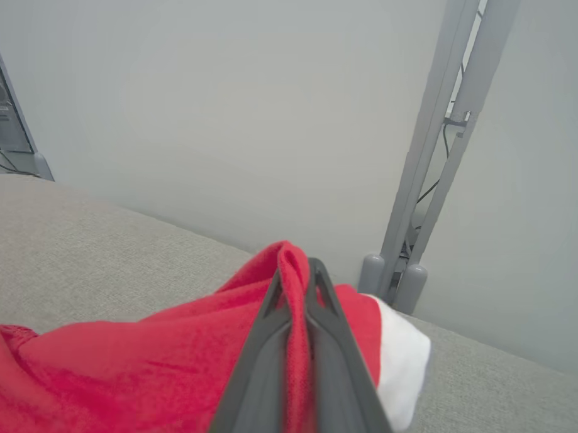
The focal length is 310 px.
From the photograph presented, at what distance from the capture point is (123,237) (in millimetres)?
360

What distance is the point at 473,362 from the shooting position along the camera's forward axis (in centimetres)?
24.4

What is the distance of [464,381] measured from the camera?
0.226 meters

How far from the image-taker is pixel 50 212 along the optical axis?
40.2 centimetres

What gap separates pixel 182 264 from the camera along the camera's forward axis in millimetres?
324

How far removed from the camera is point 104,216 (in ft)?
1.333

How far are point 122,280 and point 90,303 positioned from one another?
1.42 inches

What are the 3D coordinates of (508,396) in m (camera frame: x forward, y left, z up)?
(0.216, -0.166, -0.136)

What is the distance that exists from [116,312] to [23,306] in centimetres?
7.8

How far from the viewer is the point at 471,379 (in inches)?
9.01

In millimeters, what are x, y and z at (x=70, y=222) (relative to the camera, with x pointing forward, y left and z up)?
(382, 268, -8)

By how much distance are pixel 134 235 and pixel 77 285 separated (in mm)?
98

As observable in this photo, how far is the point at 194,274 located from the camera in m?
0.311

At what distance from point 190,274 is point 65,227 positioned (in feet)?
0.603

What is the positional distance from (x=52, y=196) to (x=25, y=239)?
129 mm

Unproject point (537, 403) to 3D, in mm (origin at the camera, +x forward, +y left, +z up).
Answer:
(212, -188, -141)

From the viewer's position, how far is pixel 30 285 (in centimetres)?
27.5

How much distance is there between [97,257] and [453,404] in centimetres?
34.8
